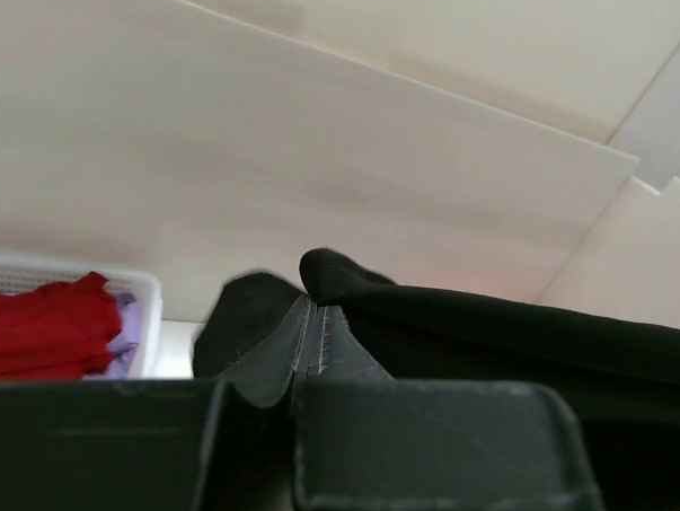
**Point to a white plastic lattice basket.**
[147, 292]

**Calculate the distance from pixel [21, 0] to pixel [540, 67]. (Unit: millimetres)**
746 mm.

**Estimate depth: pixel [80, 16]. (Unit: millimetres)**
543 mm.

